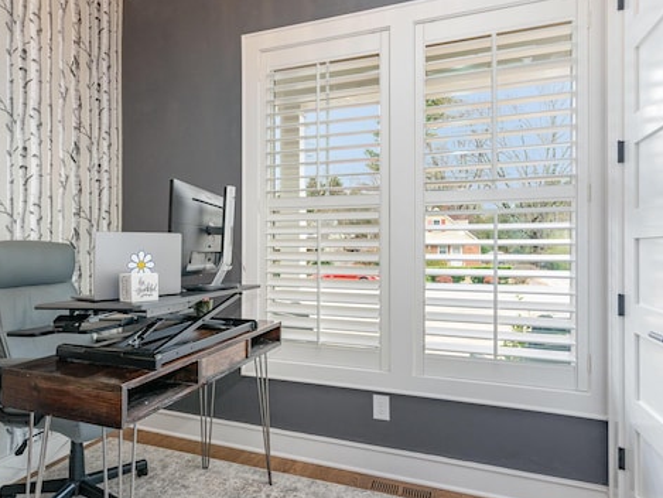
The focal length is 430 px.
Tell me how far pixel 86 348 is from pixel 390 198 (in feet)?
5.39

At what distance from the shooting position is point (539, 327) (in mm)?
2166

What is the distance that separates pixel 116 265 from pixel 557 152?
2.03m

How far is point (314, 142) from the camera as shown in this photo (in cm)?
252

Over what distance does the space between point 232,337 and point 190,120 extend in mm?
1682

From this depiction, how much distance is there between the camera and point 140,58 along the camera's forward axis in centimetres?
292

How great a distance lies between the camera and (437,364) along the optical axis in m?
2.33

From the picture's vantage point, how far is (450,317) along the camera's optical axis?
2277 mm

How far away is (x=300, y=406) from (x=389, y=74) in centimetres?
198

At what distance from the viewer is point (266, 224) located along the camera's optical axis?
262cm

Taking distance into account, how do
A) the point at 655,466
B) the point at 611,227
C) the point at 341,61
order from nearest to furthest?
the point at 655,466 < the point at 611,227 < the point at 341,61

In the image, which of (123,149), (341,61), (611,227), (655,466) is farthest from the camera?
(123,149)

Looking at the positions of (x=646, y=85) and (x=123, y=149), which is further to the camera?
(x=123, y=149)

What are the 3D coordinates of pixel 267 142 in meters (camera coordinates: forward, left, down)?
(2.61, 0.40, -0.66)

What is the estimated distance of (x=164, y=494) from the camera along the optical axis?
2079mm

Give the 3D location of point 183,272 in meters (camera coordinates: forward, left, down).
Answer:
(1.68, 0.60, 0.09)

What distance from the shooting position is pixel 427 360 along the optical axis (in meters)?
2.34

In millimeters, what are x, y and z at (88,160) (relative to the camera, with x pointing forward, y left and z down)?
(2689, 1614, -586)

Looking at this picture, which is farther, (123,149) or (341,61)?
(123,149)

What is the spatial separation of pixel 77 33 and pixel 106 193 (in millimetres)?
1023

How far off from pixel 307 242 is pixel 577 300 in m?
1.39

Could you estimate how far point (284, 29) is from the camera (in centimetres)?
257
